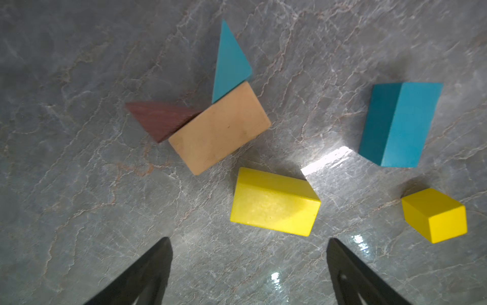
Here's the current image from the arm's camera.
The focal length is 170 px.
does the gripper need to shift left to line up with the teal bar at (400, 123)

Nope

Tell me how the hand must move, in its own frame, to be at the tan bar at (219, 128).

Left 0.6 inches, then up 2.1 inches, then forward 1.3 inches

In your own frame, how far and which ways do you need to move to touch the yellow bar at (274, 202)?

Right 0.7 inches, then up 0.4 inches, then forward 0.9 inches

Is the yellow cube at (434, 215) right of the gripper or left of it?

Right

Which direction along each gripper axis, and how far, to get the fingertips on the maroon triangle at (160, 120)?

Left 2.0 inches, then up 2.3 inches, then forward 1.3 inches

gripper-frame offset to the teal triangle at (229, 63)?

Left 0.4 inches, then up 3.4 inches, then forward 1.5 inches

